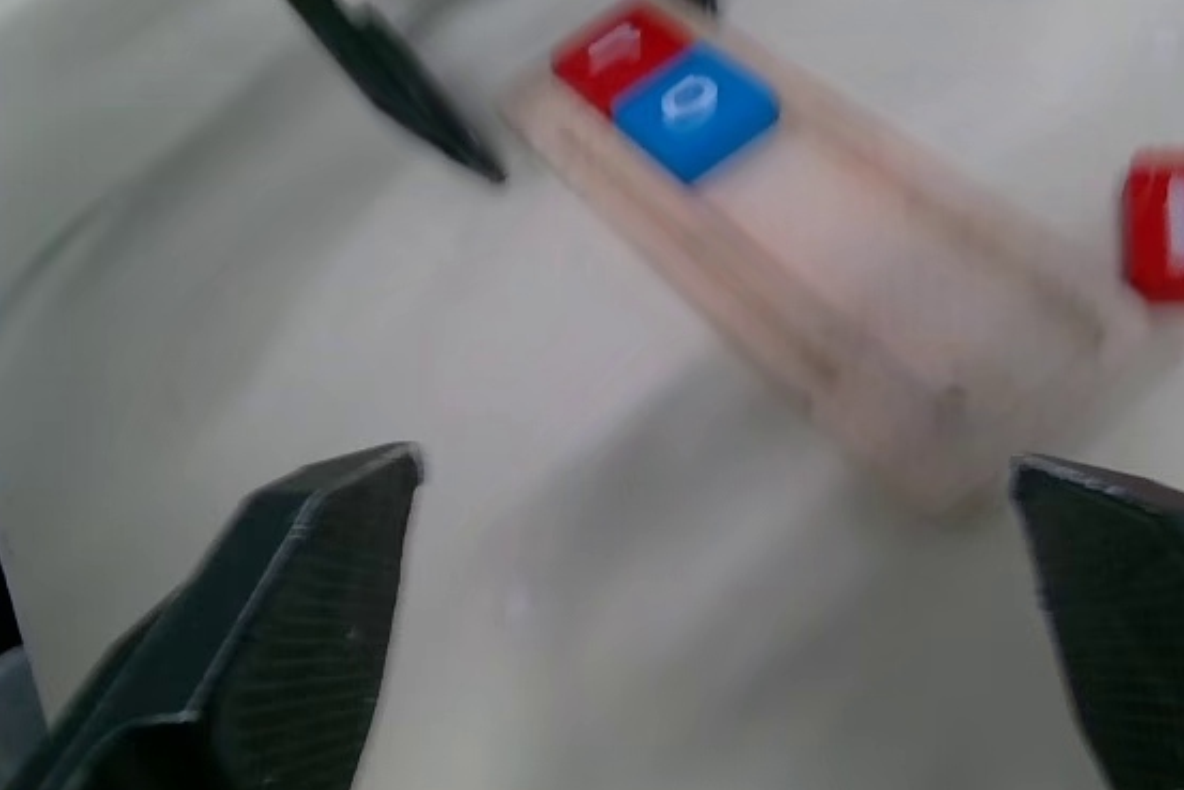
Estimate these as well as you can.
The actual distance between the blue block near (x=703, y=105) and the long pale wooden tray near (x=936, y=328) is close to 9 cm.
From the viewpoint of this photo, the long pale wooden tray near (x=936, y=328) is 16 cm away.
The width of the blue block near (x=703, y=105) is 3 cm.
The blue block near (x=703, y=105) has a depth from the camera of 21 cm.
